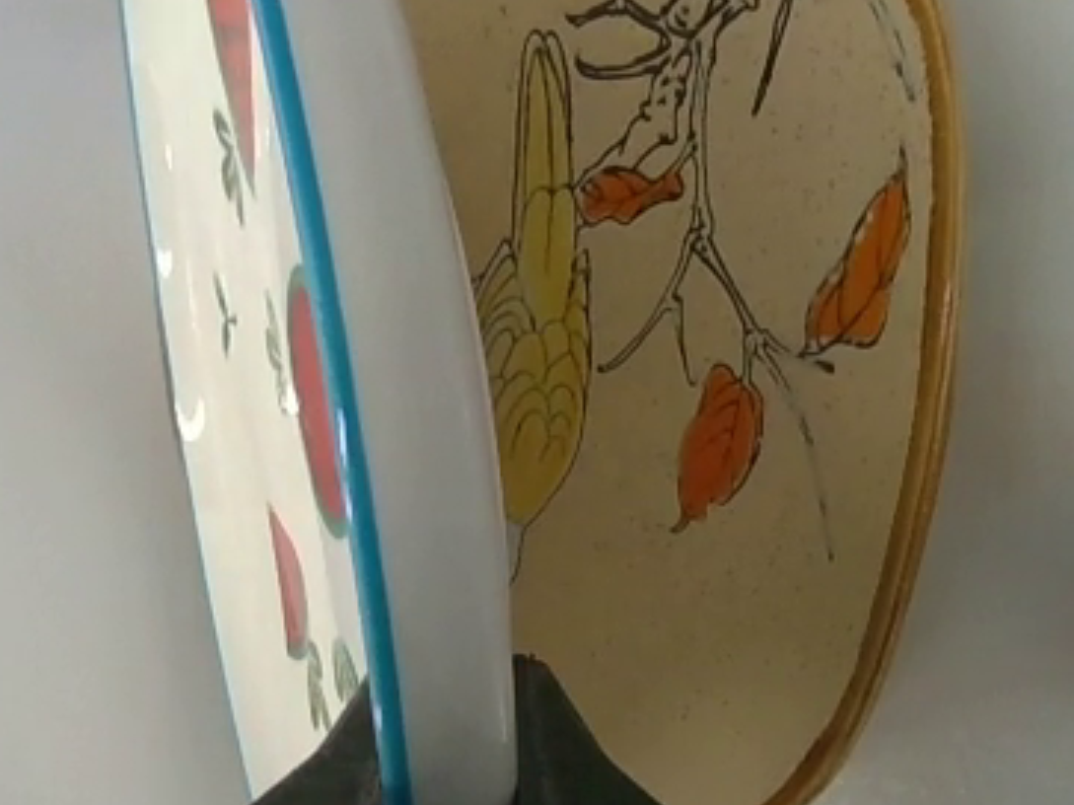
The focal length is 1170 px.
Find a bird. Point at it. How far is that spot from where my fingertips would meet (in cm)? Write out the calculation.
Where the fingertips would meet: at (466, 686), depth ~ 14.9 cm
Bird: at (531, 288), depth ~ 13.7 cm
Ahead = object depth - fingertip depth = 13.7 - 14.9 = -1.2 cm
Right of the fingertips ~ 0.8 cm
Down from the fingertips ~ -4.8 cm
Straight-line distance = sqrt(ahead**2 + right**2 + down**2) = sqrt((-1.2)**2 + 0.8**2 + (-4.8)**2) = 5.0 cm
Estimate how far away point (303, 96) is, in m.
0.09
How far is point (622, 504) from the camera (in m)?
0.15
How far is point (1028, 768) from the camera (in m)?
0.17
